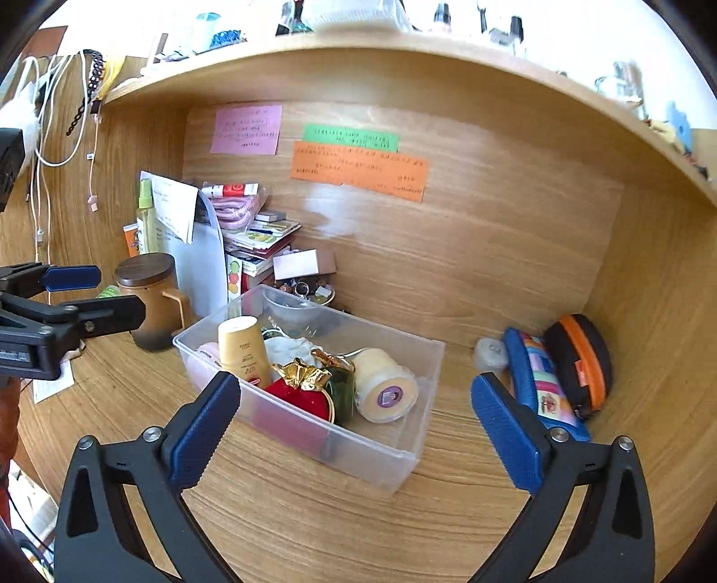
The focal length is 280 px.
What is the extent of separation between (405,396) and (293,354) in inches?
5.01

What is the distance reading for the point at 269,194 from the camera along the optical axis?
42.5 centimetres

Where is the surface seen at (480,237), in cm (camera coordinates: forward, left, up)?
(36.5, -18.3, 8.8)

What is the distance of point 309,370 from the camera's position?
23.9cm

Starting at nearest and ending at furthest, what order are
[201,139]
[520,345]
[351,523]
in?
[351,523], [520,345], [201,139]

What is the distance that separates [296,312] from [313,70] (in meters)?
0.30

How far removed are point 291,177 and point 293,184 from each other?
12mm

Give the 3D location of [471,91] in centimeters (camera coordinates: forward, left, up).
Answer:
(19.4, -11.3, 20.0)

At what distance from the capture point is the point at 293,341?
317 millimetres

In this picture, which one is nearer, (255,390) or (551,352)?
(255,390)

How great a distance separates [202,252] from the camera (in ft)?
1.16

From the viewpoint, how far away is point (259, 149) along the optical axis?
39.2 centimetres

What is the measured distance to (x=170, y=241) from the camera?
37.1 centimetres

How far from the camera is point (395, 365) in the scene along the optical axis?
0.28 meters

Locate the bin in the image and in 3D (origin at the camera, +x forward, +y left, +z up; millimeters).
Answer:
(417, 449), at (180, -47, -112)

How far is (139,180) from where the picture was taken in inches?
13.64

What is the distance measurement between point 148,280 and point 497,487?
456mm

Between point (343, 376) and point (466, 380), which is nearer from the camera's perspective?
point (343, 376)
